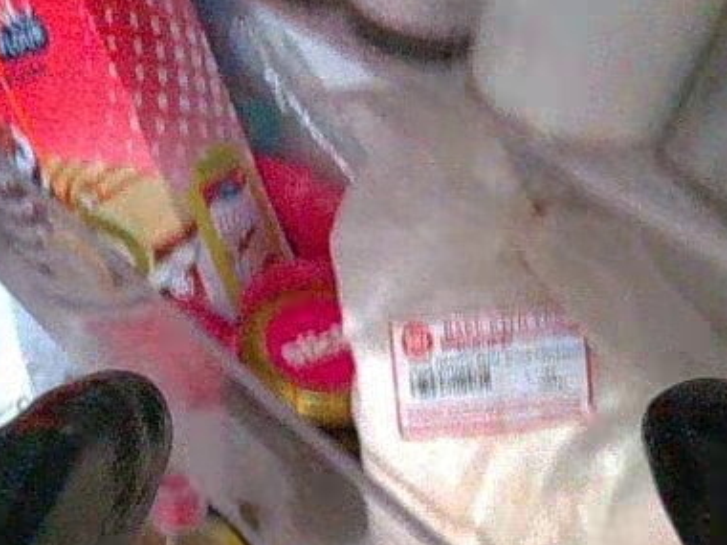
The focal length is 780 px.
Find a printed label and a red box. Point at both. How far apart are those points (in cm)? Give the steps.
Printed label: pixel (477, 371), depth ≈ 24.7 cm
Red box: pixel (127, 113), depth ≈ 32.9 cm
Difference across the image ≈ 17.2 cm
Depth difference = 32.9 - 24.7 = 8.2 cm
Total distance = √(difference across the image² + depth difference²) = √(17.2² + 8.2²) = 19.1 cm
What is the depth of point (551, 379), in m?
0.242
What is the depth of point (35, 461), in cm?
7.1
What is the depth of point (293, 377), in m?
0.305
